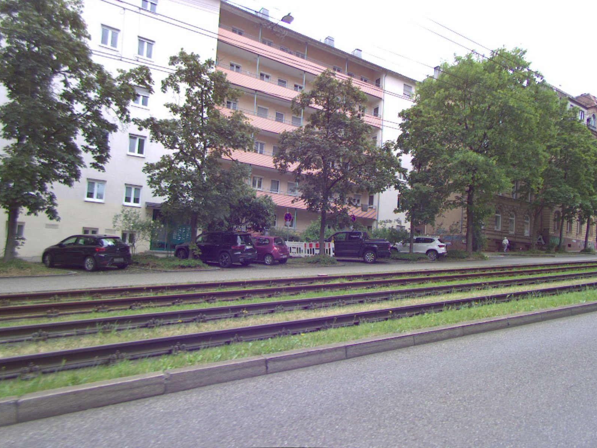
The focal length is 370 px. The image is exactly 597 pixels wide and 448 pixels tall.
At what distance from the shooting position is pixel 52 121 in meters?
13.5

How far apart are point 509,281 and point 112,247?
14408mm

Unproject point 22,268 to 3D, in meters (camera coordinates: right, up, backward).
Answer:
(-9.94, -1.53, -12.99)

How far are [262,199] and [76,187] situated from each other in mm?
10899

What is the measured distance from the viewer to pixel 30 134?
12.8 meters

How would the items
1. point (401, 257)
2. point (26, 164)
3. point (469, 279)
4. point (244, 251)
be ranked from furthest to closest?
point (401, 257), point (244, 251), point (26, 164), point (469, 279)

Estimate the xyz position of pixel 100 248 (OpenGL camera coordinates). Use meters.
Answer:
(-7.93, -0.95, -14.52)

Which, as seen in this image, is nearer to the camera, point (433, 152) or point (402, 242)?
point (433, 152)

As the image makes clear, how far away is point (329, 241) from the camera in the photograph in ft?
68.2

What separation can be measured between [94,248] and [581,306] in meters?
15.4

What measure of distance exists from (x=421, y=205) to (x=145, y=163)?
18992mm

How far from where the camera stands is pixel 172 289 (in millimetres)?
8461

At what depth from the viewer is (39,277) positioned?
444 inches

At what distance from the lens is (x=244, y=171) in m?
15.9

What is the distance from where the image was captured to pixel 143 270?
561 inches

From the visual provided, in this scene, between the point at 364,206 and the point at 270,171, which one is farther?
the point at 364,206

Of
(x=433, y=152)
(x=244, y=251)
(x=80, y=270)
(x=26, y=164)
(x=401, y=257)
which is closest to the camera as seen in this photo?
(x=26, y=164)

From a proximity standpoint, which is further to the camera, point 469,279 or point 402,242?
point 402,242

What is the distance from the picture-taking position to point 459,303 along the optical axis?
706 centimetres

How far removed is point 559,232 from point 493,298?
156 ft

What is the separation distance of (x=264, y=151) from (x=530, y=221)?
3240cm

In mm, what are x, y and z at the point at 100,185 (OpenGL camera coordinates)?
(-10993, 2036, -20134)

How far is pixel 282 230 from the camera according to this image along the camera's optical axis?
2636 centimetres
